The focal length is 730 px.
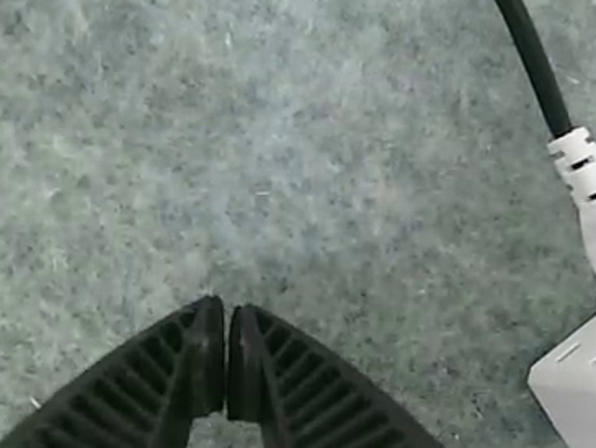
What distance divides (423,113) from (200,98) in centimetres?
5.0

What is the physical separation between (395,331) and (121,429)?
0.076 m

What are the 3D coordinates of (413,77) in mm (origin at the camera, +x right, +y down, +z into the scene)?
(26, -32, 163)

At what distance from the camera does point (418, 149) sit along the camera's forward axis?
16.2 centimetres

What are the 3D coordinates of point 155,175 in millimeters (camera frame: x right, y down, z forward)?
(-29, -10, 148)

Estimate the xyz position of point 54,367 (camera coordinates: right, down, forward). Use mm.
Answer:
(-47, 27, 142)

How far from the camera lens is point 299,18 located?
158 mm

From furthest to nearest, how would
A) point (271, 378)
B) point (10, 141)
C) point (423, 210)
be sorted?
point (423, 210) → point (10, 141) → point (271, 378)

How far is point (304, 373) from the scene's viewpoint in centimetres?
11.3

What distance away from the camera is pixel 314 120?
0.515ft

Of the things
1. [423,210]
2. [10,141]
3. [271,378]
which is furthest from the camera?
[423,210]

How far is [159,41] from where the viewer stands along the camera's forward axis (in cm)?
15.0

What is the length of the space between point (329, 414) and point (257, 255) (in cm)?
5.8

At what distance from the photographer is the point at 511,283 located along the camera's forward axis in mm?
166

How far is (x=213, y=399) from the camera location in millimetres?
118

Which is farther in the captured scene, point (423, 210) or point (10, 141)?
point (423, 210)

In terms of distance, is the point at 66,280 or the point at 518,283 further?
the point at 518,283

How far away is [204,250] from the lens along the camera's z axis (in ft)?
0.491

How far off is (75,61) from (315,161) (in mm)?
53

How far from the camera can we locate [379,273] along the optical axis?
15.8 centimetres

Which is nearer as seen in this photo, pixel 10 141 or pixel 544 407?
pixel 10 141

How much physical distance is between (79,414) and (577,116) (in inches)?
5.13

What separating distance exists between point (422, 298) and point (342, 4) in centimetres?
6.6
